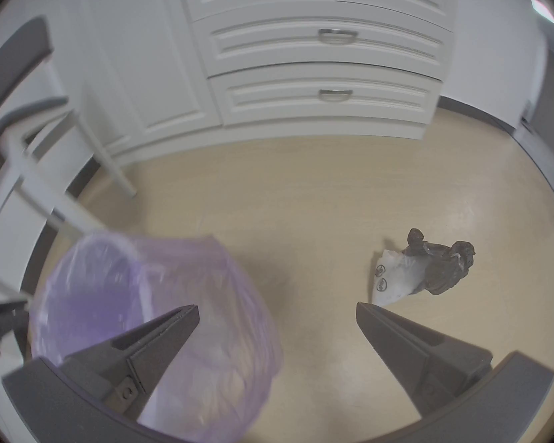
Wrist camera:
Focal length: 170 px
depth from camera for point (296, 142)
Give it in inches.
23.5
Can you tell me which is farther away, point (326, 253) or point (372, 112)?
point (372, 112)
What's the camera depth reading for point (403, 232)? Give it in inches.
13.8
distance camera point (310, 208)
Give it in inches.
16.6
distance point (294, 143) and point (403, 232)
Give it in inches.
17.9
Point (294, 143) — depth? Give it in inches.
23.4
How far is point (123, 188) from where the picture was taken? Give it in inches.
19.5
